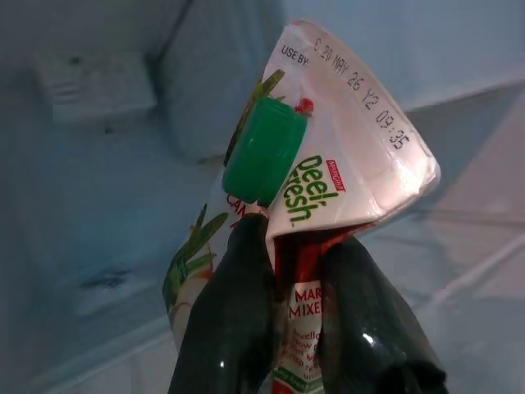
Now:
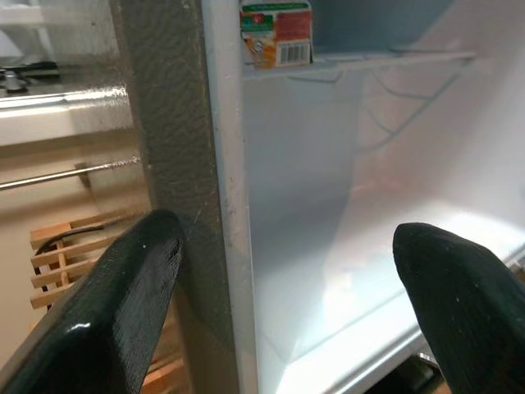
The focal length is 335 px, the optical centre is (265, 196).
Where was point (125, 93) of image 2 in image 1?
moved
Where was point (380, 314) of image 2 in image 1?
out of view
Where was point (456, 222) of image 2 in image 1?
out of view
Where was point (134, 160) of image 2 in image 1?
out of view
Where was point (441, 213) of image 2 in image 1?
out of view
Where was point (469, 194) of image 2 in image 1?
out of view
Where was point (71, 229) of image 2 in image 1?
out of view
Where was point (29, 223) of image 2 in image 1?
out of view
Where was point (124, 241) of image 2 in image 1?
on the gripper
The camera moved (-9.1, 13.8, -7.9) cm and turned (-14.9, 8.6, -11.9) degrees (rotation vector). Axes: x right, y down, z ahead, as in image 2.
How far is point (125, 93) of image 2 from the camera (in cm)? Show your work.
Match in image 1: it moved, so can't triangulate
Estimated depth: about 8.6 cm
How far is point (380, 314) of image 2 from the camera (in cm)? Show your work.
Match in image 1: out of view, so can't triangulate
Estimated depth: about 28.1 cm
